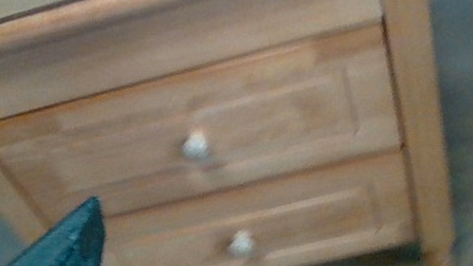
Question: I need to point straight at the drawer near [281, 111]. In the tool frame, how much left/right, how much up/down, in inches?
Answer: right by 0.5 in, then down by 8.3 in

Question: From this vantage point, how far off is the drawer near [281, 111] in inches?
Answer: ~20.3 in

